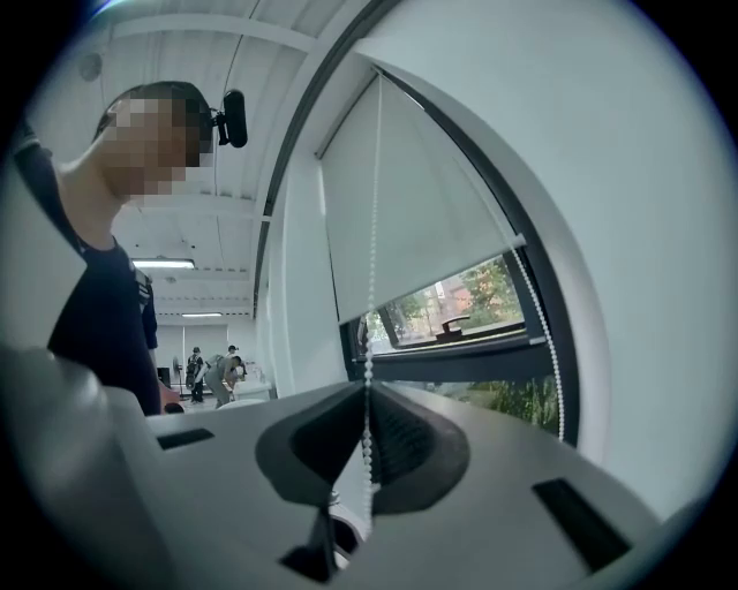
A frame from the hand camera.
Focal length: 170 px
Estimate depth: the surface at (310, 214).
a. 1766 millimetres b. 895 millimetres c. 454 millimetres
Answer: b. 895 millimetres
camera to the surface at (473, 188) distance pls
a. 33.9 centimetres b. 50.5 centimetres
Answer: a. 33.9 centimetres
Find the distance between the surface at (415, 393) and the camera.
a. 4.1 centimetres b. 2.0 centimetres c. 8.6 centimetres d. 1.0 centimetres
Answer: c. 8.6 centimetres
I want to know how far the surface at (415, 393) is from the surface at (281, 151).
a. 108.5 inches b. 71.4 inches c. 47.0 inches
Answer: b. 71.4 inches
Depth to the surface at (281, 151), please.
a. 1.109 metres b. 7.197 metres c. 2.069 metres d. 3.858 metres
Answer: a. 1.109 metres
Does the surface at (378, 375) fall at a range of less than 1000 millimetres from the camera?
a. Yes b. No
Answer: a. Yes
